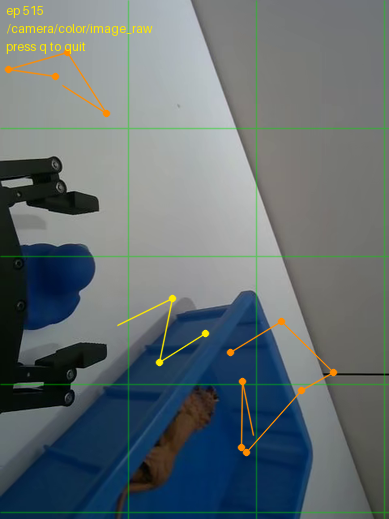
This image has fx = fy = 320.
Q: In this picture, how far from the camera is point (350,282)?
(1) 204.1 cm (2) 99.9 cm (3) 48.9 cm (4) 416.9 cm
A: (3) 48.9 cm
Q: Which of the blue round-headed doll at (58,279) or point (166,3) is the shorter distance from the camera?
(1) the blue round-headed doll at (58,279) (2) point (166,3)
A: (1) the blue round-headed doll at (58,279)
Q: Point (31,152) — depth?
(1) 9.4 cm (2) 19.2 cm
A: (2) 19.2 cm
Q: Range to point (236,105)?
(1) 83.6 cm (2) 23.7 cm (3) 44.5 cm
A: (3) 44.5 cm
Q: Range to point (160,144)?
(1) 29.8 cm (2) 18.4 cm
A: (1) 29.8 cm
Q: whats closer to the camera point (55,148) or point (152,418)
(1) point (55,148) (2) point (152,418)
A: (2) point (152,418)
